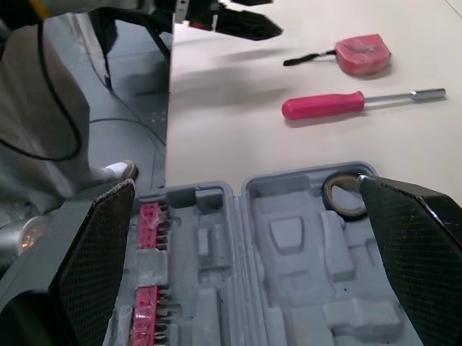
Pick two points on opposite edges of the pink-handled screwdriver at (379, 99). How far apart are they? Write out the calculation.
Actual size ≈ 17.5 cm
Endpoints: (282, 110), (444, 92)
Apparent size = √((444 − 282)² + (110 − 92)²) = 163 px
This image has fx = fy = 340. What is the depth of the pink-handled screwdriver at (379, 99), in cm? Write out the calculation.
Distance from the camera = focal length × actual size / apparent size = 340 × 17.5 / 163 = 36.5 cm
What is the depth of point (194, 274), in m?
0.269
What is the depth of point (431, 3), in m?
0.458
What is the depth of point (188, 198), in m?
0.310
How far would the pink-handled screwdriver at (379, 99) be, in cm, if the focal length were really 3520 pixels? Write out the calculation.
Distance from the camera = focal length × actual size / apparent size = 3520 × 17.5 / 163 = 377.9 cm
